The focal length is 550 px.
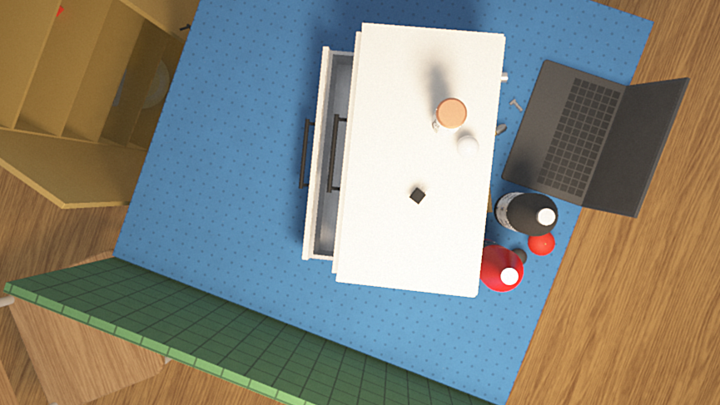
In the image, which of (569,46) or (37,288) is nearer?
(37,288)

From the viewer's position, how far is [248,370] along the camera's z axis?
1.049 m

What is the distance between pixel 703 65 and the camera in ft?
6.780

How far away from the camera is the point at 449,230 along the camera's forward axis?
106.1 cm

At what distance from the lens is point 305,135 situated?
4.212 feet

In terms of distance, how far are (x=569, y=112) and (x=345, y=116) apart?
0.536 meters

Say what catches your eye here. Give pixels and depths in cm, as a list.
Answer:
- ball (468,146): 101.2 cm
- can (449,116): 92.3 cm
- bottle (499,267): 106.0 cm

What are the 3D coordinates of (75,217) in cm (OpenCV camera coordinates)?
(-117.7, 6.2, 224.9)

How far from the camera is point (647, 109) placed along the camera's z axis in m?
1.199

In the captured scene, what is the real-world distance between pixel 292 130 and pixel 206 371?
61.6 centimetres

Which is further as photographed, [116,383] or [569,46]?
[116,383]

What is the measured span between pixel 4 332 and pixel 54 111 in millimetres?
1209

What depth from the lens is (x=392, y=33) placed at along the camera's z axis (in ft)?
3.476

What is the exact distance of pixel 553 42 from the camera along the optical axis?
131.7 cm

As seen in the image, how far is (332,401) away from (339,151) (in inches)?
23.16

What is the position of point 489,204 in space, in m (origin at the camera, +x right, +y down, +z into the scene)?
(0.309, 0.006, 1.303)

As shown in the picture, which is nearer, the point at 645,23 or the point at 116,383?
the point at 645,23

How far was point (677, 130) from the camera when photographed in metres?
2.078
